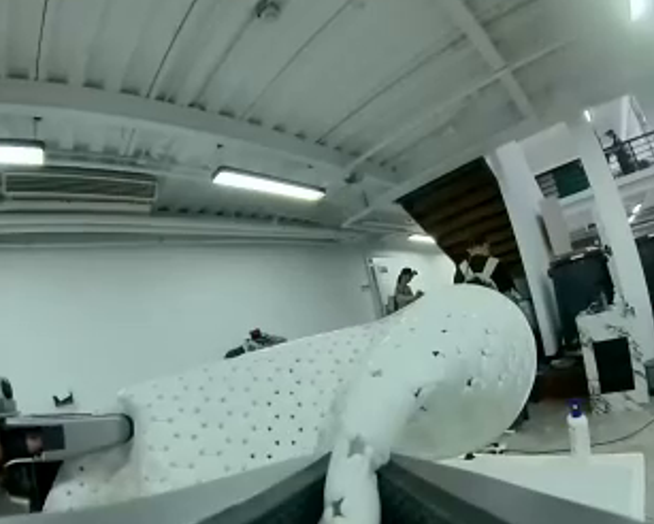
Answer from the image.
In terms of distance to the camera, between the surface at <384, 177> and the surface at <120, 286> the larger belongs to the surface at <384, 177>.
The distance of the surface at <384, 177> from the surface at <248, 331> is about 235 cm.
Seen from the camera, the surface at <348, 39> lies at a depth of 186 cm.
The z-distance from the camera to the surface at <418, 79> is 231 cm.
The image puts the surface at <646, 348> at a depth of 180 cm.
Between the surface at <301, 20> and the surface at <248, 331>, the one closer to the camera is the surface at <301, 20>.
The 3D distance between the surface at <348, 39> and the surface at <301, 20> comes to 34 cm.
